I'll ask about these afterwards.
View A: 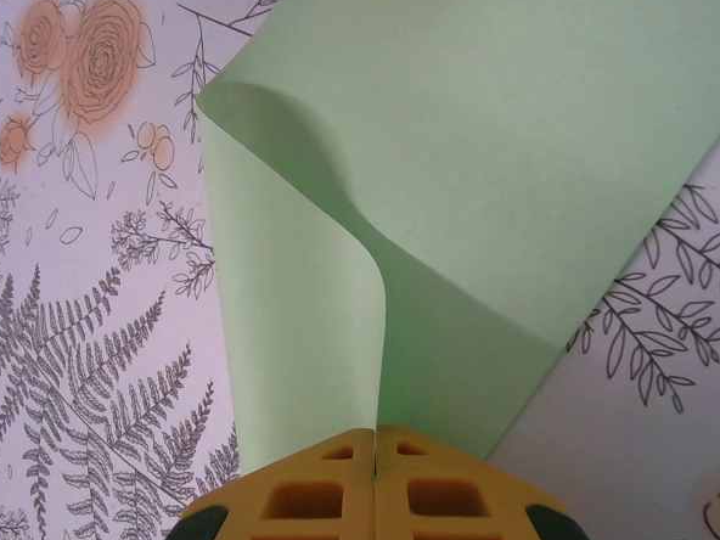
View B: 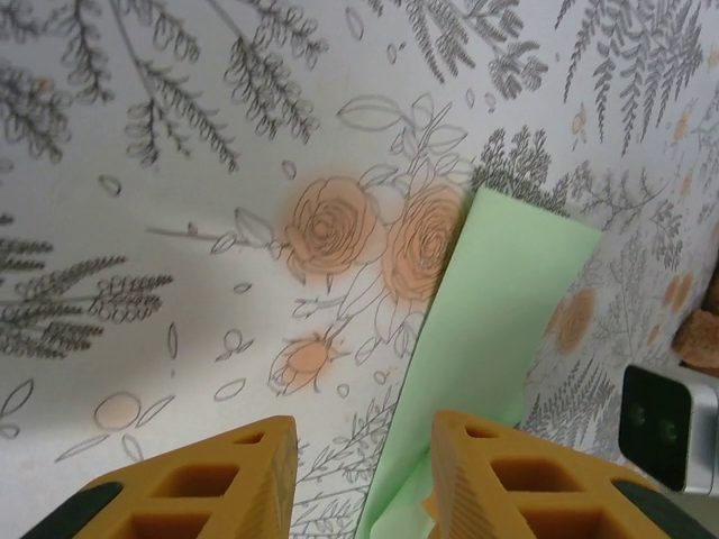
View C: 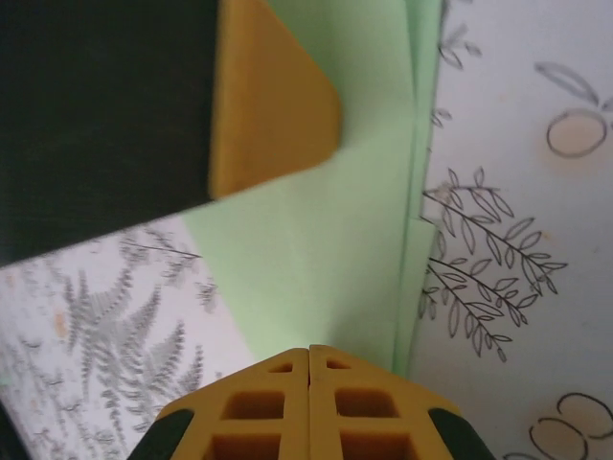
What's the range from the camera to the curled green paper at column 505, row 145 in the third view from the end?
Roughly 8.7 centimetres
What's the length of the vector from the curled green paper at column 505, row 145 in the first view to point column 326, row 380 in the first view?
Roughly 6.1 centimetres
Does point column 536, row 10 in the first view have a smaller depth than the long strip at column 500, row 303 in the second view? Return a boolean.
True
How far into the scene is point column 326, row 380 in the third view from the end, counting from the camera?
Roughly 10.5 centimetres
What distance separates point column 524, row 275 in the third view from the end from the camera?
Roughly 8.4 centimetres
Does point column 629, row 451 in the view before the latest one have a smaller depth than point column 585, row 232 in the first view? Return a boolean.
False
